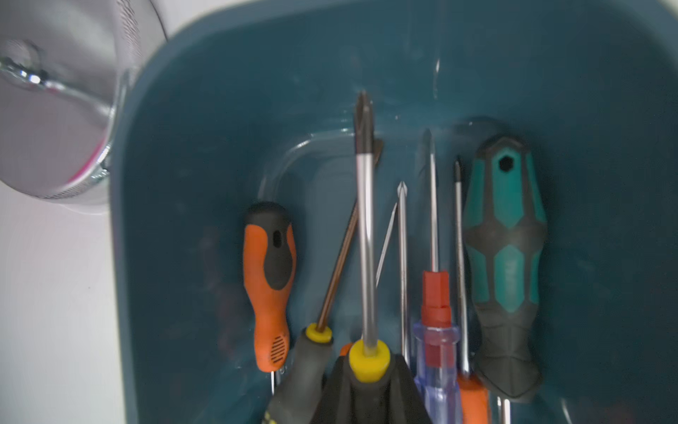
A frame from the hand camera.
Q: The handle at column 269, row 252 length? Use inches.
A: 3.3 inches
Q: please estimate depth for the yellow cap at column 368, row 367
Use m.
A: 0.075 metres
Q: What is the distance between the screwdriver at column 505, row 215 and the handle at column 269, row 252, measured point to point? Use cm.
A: 10.7 centimetres
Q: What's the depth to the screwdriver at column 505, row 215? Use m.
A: 0.098 metres
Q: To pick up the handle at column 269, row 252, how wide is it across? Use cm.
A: 2.3 centimetres
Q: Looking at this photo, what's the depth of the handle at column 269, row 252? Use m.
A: 0.117 metres
